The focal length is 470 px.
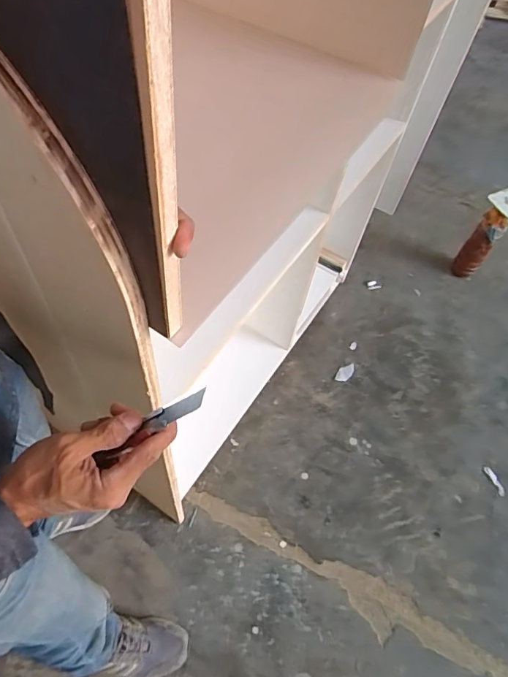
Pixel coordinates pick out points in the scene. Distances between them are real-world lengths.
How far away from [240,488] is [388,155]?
36.11 inches

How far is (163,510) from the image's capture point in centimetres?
117.6

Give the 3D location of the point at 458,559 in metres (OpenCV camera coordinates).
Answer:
(0.493, 0.537, 1.178)

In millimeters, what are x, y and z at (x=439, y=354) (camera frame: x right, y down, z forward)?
(562, 49, 1468)

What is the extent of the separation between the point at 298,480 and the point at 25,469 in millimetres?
978

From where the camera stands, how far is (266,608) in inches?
42.83

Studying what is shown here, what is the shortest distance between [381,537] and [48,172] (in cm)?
117.5

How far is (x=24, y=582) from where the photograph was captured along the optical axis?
48.2cm

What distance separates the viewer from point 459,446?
132.8cm

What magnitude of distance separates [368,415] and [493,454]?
0.35 metres

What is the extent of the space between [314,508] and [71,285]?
0.98 m

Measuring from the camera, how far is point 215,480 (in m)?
1.23

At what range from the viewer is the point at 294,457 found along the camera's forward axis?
1.27 m

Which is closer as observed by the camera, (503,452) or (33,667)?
(33,667)

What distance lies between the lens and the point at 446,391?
1.41 metres

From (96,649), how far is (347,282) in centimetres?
122.3

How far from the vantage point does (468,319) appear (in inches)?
60.56

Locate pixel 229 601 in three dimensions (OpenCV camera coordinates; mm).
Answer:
(-58, 609, 1089)

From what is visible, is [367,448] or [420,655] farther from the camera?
[367,448]

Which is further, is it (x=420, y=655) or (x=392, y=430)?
(x=392, y=430)

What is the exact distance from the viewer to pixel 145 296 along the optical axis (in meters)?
0.39

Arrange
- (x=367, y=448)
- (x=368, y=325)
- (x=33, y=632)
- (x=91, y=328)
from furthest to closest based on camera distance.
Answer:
1. (x=368, y=325)
2. (x=367, y=448)
3. (x=33, y=632)
4. (x=91, y=328)

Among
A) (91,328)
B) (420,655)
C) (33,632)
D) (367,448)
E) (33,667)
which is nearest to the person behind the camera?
(91,328)
